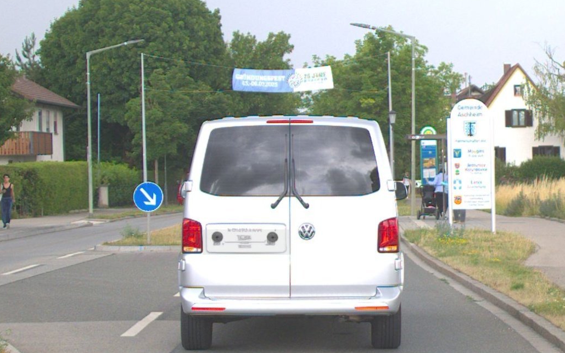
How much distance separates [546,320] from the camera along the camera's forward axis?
18125 mm

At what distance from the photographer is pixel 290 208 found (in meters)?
14.8

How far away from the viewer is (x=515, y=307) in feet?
68.4

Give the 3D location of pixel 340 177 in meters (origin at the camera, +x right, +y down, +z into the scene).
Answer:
(0.46, 0.01, 14.84)

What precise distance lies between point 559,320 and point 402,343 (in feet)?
10.3

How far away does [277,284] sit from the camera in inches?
585

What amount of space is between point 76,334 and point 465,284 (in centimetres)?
908

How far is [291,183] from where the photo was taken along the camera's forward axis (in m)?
14.8

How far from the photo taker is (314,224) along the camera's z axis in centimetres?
1485

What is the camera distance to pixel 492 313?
20.0 meters

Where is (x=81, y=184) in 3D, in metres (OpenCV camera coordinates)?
(-8.16, 0.32, 76.75)

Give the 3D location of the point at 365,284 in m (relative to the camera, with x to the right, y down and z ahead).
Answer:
(0.66, 0.85, 14.89)

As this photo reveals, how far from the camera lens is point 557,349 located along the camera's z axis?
1598cm

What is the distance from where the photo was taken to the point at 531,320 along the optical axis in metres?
19.2
